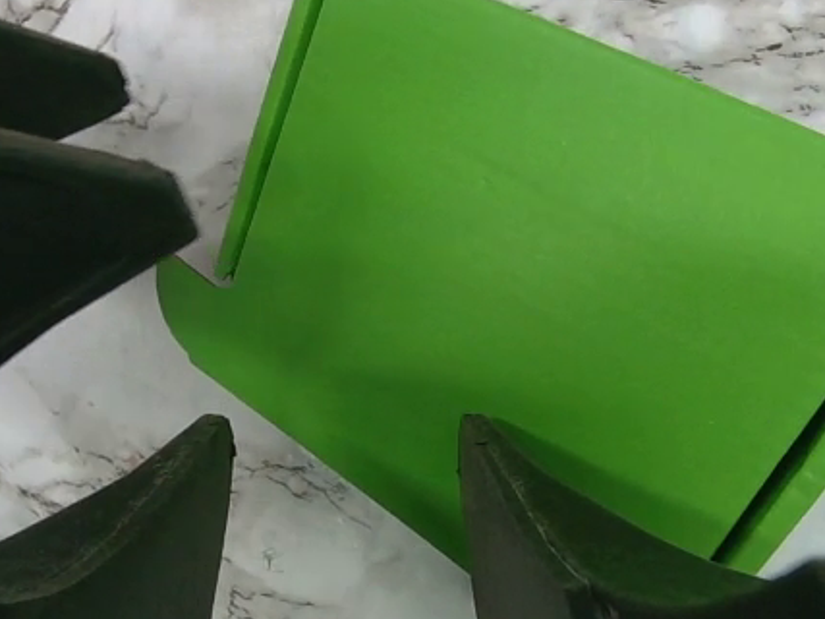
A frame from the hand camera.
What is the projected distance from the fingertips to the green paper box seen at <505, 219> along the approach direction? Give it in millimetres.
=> 26
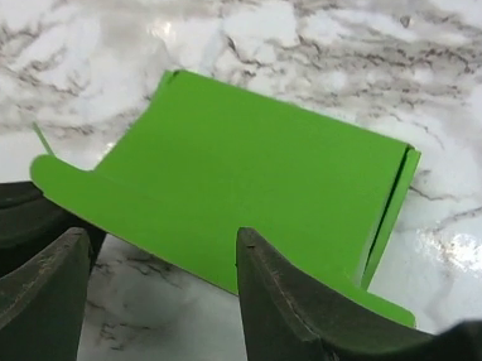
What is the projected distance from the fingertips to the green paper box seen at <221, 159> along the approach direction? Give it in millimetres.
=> 65
